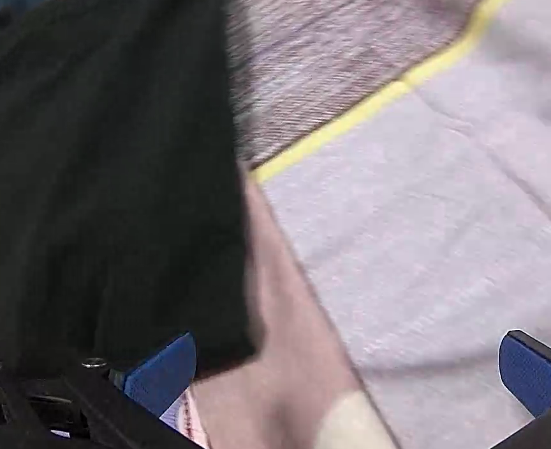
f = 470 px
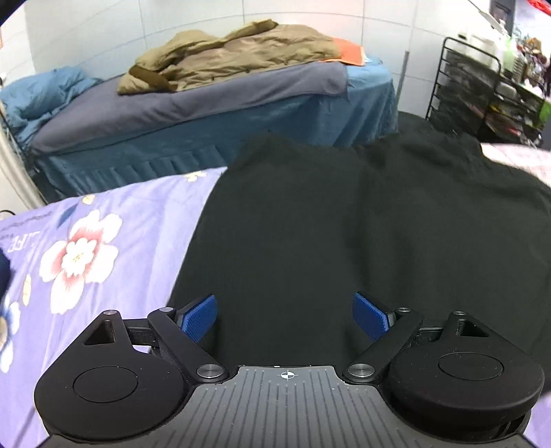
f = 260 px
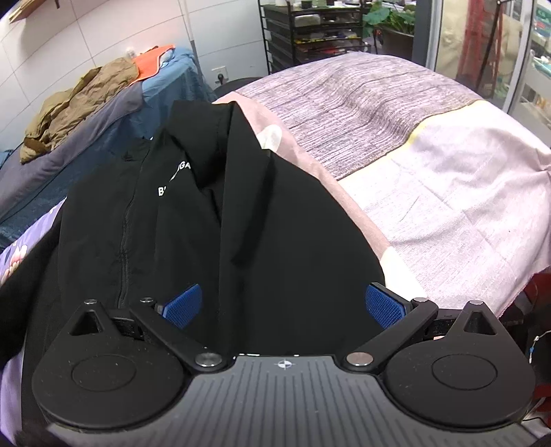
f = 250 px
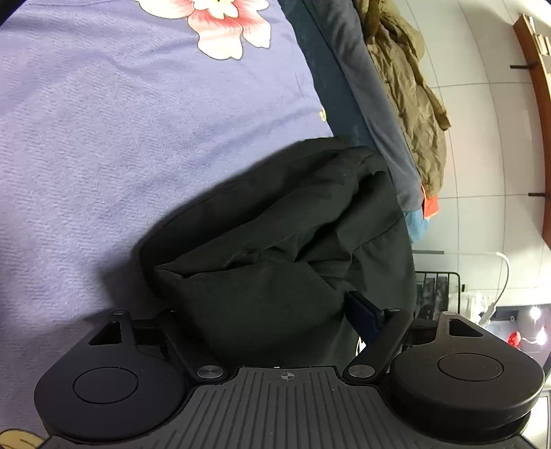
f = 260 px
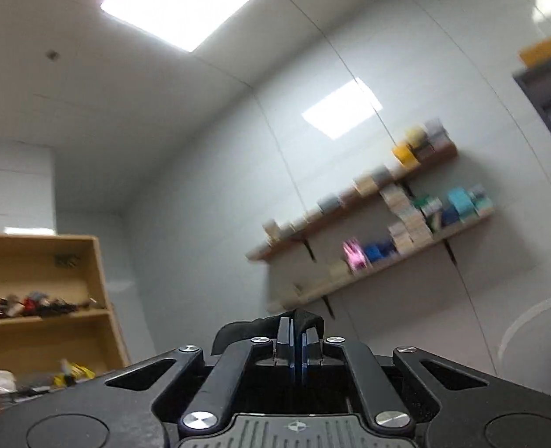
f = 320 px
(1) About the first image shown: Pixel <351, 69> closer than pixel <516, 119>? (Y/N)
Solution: N
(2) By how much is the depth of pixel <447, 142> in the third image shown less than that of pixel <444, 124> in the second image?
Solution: 66 cm
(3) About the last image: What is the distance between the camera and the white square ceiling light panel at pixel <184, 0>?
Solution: Approx. 133 cm
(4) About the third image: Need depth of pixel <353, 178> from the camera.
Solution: Approx. 36 cm
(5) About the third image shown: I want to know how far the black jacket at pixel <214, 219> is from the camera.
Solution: Approx. 34 cm
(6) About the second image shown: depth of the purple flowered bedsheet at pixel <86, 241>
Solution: Approx. 28 cm
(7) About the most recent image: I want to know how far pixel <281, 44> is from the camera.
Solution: Approx. 190 cm
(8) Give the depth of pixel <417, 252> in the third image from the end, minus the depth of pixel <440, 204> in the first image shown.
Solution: 8 cm
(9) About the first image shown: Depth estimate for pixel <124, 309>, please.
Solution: Approx. 21 cm
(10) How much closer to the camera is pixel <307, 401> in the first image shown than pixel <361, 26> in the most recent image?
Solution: 152 cm
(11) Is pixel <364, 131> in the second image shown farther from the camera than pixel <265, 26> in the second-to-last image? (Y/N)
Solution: Y
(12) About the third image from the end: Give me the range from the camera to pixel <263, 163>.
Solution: Approx. 37 cm
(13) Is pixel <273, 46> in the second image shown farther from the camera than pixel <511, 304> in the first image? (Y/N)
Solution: Y
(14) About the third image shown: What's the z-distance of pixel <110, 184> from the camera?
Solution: Approx. 44 cm
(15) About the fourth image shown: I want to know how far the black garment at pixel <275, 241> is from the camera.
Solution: Approx. 13 cm
